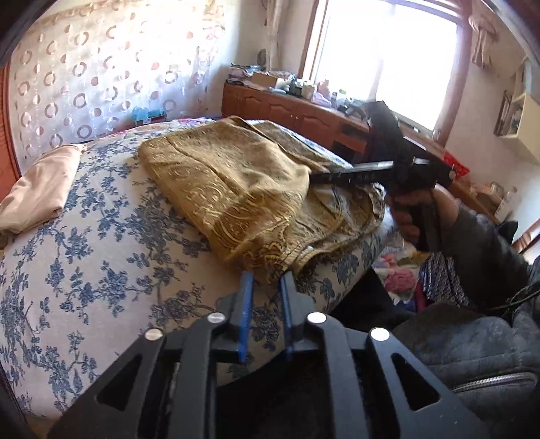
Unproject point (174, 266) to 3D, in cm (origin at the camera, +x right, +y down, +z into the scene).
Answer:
(-8.4, 3.8, 17.2)

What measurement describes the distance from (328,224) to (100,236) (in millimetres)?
259

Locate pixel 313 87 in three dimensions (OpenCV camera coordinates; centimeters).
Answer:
(39.1, -119.3, 148.8)

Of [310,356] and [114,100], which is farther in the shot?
[114,100]

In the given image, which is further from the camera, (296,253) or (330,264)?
(330,264)

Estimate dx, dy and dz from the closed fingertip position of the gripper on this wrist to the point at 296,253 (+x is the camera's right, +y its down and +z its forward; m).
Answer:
(0.024, -0.011, 0.041)

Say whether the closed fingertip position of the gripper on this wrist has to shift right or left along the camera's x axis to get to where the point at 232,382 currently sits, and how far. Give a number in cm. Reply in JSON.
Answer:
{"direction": "left", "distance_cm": 2.7}

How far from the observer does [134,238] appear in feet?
0.599

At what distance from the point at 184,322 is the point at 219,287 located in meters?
0.043

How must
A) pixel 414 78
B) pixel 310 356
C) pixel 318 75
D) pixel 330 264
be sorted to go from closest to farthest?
1. pixel 310 356
2. pixel 330 264
3. pixel 414 78
4. pixel 318 75

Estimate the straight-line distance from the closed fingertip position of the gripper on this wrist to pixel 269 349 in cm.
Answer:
6.5

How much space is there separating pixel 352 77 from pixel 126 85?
80.70 inches

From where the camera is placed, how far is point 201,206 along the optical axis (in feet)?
0.682

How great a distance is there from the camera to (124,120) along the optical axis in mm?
1431

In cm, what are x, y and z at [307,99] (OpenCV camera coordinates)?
(34.2, -108.5, 153.8)

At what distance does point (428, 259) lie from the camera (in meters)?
0.484

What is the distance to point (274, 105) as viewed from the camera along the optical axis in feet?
5.131

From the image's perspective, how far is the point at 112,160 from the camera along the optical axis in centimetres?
28.8

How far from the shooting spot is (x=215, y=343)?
0.217 feet

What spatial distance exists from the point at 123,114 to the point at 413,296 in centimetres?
233.5

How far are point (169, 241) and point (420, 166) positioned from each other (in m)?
0.296

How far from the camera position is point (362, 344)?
6.3 centimetres

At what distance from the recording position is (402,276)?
49.1 centimetres

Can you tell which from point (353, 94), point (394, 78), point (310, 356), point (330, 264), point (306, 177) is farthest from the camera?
point (353, 94)

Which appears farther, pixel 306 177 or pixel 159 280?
pixel 306 177

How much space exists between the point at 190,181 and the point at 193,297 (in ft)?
0.452

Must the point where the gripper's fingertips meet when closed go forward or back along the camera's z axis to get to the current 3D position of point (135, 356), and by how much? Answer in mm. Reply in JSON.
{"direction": "back", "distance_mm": 80}
